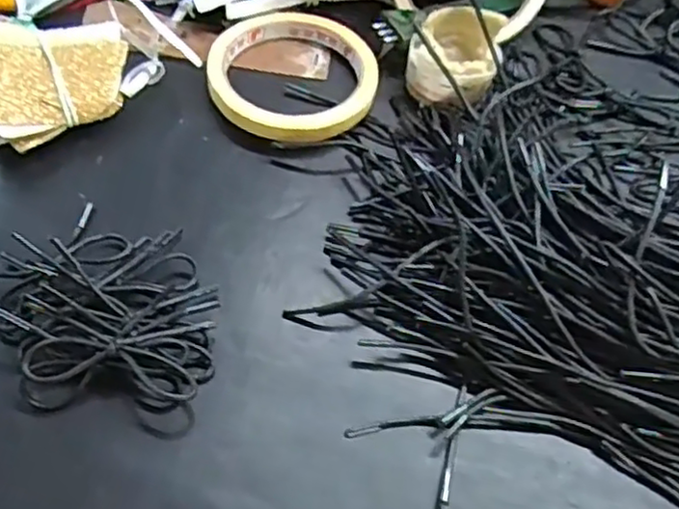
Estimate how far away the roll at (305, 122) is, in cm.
37.7
